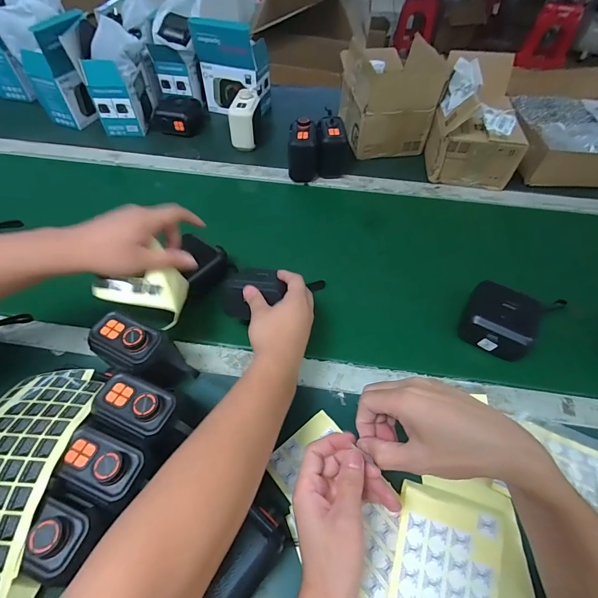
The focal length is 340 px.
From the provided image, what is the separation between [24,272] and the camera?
0.351 m

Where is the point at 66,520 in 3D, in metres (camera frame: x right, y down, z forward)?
(-0.190, 0.181, 0.279)

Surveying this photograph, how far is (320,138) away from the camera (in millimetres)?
656

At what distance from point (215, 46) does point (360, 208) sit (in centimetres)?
47.1

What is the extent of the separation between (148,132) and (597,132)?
3.287 feet

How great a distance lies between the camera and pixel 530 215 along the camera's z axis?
2.214ft

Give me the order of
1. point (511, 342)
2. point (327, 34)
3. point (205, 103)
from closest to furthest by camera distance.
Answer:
1. point (511, 342)
2. point (205, 103)
3. point (327, 34)

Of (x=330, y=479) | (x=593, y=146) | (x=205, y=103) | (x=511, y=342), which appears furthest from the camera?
(x=205, y=103)

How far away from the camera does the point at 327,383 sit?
451mm

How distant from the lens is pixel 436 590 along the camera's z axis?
31.8cm

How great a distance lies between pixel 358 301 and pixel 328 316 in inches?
3.14

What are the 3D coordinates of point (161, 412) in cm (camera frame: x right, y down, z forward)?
(-13.5, 11.2, 33.5)

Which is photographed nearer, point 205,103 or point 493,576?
point 493,576

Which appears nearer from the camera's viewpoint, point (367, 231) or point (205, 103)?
point (367, 231)

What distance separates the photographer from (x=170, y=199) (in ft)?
2.923

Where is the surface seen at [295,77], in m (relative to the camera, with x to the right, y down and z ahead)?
(-0.012, -0.785, 1.212)

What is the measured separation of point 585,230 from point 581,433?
423 mm

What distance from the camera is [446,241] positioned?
694 mm

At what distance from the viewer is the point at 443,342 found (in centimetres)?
68.5

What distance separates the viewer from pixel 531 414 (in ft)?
1.399

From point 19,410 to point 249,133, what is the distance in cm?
63.9

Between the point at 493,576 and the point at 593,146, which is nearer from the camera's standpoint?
the point at 493,576

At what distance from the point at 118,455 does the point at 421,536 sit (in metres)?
0.298
